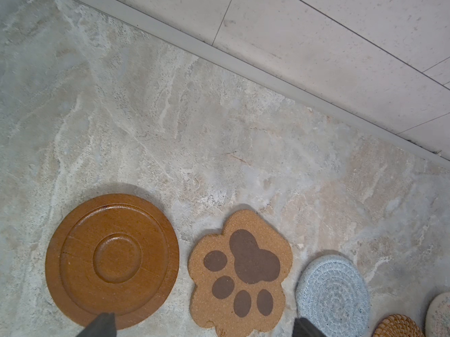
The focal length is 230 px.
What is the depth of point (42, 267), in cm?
19.1
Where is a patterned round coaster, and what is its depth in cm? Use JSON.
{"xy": [331, 293], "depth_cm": 27.0}
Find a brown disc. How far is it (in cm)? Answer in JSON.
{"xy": [112, 256], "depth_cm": 20.2}
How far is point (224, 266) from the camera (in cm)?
23.4
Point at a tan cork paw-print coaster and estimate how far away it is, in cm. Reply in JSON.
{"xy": [239, 261], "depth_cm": 24.0}
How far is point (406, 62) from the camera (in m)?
0.266
